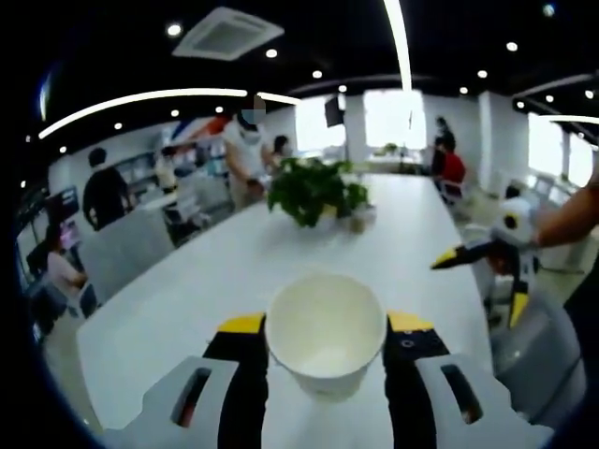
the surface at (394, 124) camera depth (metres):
4.6
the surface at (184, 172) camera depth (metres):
4.0
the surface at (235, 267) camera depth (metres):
0.6
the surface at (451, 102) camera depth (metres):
3.6
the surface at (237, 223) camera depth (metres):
1.0
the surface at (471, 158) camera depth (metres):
3.9
